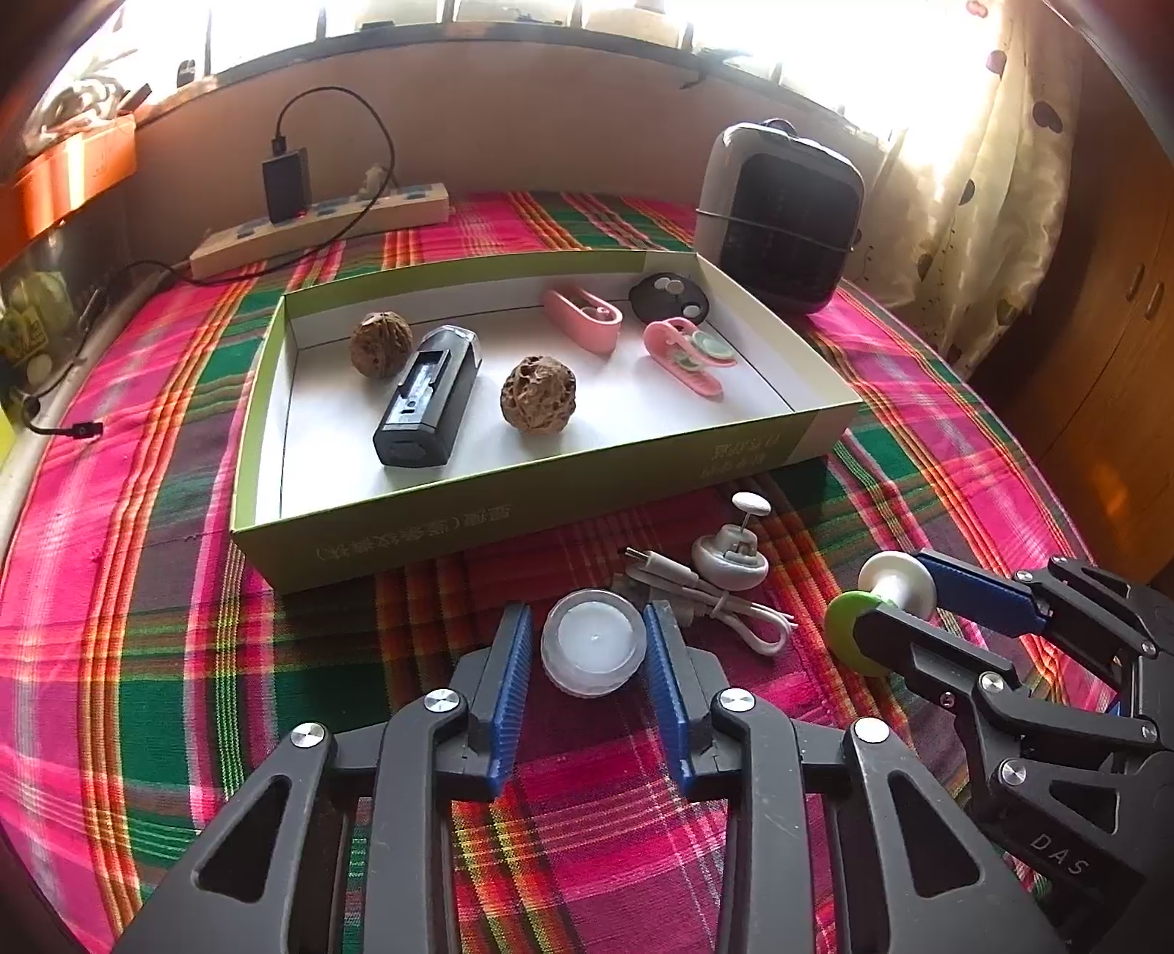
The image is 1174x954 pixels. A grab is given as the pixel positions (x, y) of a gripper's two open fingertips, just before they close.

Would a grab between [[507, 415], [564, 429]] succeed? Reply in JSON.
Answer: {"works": false, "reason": "too_narrow"}

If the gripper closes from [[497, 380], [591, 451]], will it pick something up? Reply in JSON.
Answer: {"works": true}

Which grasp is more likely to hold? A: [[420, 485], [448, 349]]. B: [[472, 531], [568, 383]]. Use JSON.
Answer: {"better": "A", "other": "misses"}

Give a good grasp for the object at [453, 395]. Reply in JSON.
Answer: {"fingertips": [[381, 483], [495, 355]]}

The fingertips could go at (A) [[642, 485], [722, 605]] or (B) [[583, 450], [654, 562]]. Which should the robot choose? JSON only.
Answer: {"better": "B", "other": "blocked"}

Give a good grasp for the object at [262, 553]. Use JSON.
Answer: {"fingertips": [[531, 346], [646, 330]]}

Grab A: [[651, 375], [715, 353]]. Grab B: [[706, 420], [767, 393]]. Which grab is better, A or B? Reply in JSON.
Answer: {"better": "A", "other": "slips"}

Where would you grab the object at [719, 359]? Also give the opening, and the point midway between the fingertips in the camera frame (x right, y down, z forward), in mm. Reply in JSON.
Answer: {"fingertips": [[624, 323], [756, 415]], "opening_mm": 89, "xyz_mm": [50, -68, 217]}

